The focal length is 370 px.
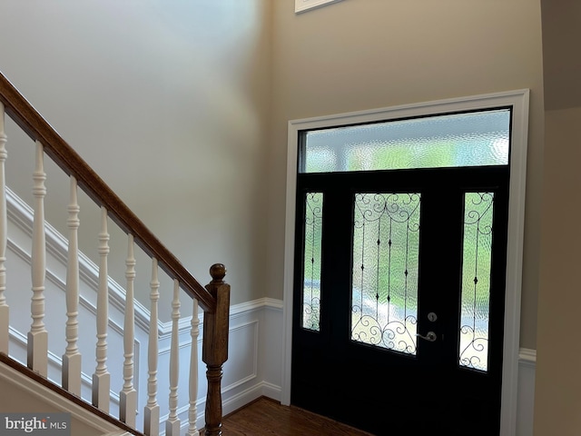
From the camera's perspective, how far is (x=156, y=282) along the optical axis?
1.46m

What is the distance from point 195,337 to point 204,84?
188 cm

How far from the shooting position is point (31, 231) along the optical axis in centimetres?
181

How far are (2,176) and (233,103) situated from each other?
2117mm

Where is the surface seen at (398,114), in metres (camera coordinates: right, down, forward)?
(0.78, -0.75, 2.67)

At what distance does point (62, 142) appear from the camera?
1.16 meters

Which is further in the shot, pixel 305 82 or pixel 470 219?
pixel 305 82

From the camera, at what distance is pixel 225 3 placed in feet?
9.41

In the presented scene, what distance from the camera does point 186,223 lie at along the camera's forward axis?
2627 mm

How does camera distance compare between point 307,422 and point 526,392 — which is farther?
point 307,422

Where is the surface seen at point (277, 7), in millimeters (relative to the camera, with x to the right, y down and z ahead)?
(-117, -1867, 3277)

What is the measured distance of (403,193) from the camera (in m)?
2.67

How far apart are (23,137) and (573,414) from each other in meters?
2.68

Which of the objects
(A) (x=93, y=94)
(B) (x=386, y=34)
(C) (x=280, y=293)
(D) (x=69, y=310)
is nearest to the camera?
(D) (x=69, y=310)

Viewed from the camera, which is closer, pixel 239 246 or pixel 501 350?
pixel 501 350

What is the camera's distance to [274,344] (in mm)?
3273

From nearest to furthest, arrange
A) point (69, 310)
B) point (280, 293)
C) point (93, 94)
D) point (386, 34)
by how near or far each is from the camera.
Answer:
point (69, 310)
point (93, 94)
point (386, 34)
point (280, 293)

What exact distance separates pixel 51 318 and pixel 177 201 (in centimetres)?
102

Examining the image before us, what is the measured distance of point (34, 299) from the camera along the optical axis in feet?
3.77

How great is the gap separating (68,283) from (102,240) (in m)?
0.17

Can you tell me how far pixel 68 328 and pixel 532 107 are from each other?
2.62 metres

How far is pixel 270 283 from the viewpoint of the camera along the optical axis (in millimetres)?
3312

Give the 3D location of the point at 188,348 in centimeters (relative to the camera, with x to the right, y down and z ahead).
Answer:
(-73, 93, 262)
